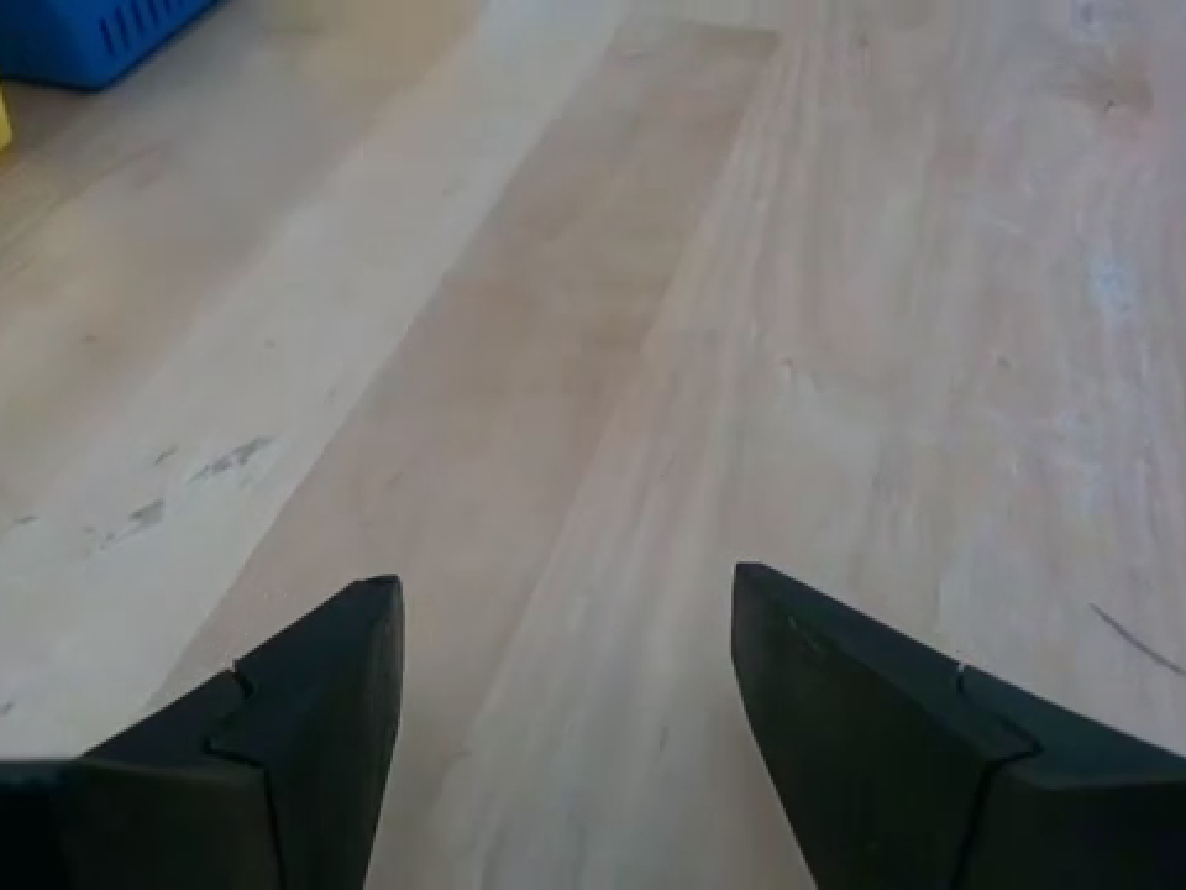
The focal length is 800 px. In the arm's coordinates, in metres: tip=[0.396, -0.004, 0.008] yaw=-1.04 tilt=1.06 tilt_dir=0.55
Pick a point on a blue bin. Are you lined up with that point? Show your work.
Blue bin: at (63, 40)
Going straight down, the gripper lands at: (559, 638)
Error right in the image ~ -0.133 m
Error up in the image ~ 0.182 m
Image right, in the arm's axes = (cos(yaw), sin(yaw)) = (cos(-1.04), sin(-1.04)) = (0.506, -0.862)
Image up, in the arm's axes = (-sin(yaw), cos(yaw)) = (0.862, 0.506)
Move = error right * image right + error up * image up = -0.133 * (0.506, -0.862) + 0.182 * (0.862, 0.506) = (0.090, 0.207) m
New position = tip + move = (0.396, -0.004) + (0.090, 0.207) = (0.486, 0.203) m
Distance to move = sqrt(0.090**2 + 0.207**2) = 0.226 m
Lined up (within 0.02 m)? 0.226 >= 0.02, so no
